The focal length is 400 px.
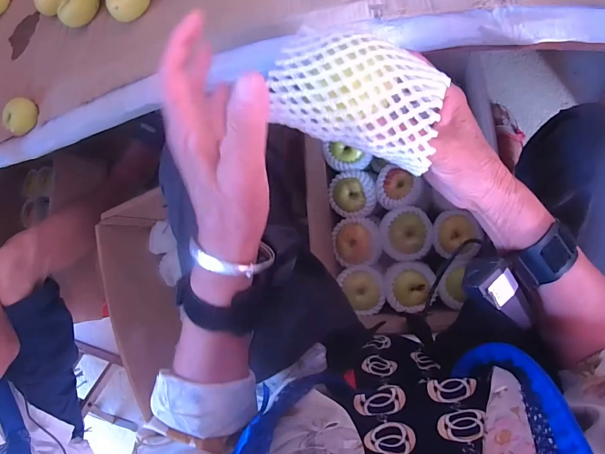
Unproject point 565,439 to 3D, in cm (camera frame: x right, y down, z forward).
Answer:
(13.5, 11.3, 15.5)

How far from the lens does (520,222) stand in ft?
0.830

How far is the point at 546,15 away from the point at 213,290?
40.7 centimetres

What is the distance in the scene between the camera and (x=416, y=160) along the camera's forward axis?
22.6 cm

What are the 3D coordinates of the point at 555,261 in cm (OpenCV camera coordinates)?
(17.9, 2.4, 24.3)

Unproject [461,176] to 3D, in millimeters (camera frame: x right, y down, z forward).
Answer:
(102, -33, 243)

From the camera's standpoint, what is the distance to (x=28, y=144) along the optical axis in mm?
536

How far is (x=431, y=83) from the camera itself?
218 millimetres

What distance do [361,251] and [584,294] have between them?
404 millimetres

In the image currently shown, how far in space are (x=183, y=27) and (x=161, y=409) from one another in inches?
10.48

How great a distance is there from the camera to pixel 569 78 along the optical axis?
0.661 m

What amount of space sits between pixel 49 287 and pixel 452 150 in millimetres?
681

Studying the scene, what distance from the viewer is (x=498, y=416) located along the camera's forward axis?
0.218m

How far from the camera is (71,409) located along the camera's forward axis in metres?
0.678

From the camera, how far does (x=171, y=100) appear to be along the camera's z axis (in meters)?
0.205

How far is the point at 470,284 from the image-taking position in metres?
0.262
